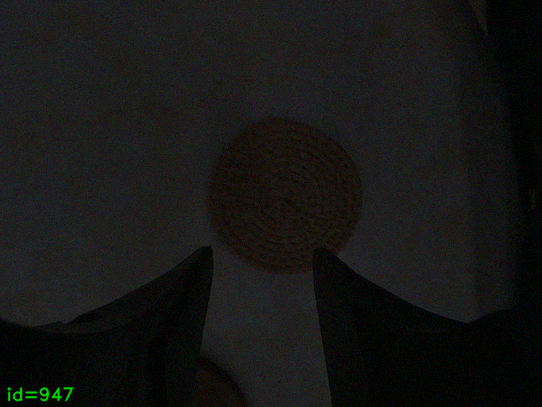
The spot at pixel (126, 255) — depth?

Its depth is about 0.217 m.

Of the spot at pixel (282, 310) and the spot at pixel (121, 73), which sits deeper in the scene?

That would be the spot at pixel (282, 310).

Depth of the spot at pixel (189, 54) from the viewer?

About 0.199 m.

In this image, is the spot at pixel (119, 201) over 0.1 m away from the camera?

Yes

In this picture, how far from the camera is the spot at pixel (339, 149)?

Approximately 0.211 m.

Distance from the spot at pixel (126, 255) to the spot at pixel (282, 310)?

About 0.111 m, straight-line.

